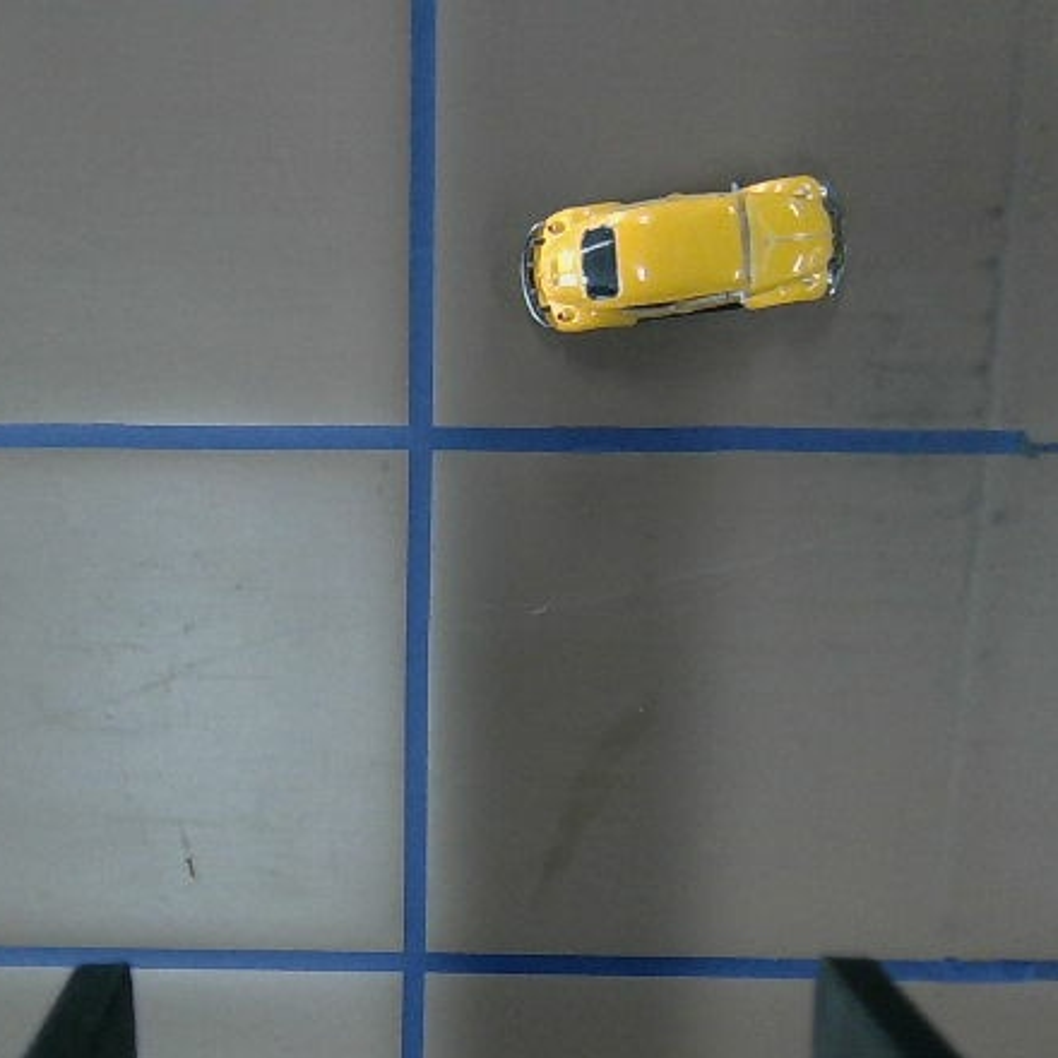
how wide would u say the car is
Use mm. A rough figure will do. Approximately 44mm.
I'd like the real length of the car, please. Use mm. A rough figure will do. Approximately 122mm.
